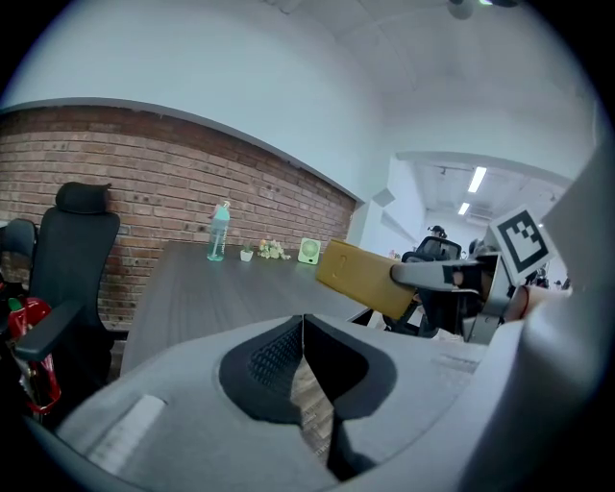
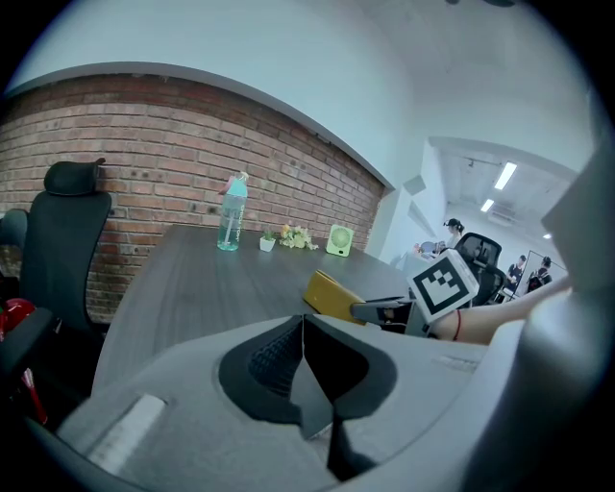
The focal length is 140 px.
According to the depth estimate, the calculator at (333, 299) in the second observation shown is twenty-nine centimetres from the camera.
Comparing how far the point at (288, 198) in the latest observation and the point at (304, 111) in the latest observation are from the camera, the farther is the point at (288, 198) in the latest observation.
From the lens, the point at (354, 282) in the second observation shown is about fifty-one centimetres away.
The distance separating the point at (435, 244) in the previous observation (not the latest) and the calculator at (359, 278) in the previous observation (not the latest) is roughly one hundred seven centimetres.
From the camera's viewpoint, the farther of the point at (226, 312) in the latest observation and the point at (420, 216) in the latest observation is the point at (420, 216) in the latest observation.
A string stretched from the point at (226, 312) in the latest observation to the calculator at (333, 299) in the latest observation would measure twenty-one centimetres.
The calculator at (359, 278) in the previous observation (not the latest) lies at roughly twenty centimetres from the camera.
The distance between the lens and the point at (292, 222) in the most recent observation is ninety-five centimetres.
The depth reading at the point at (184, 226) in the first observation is sixty-nine centimetres.
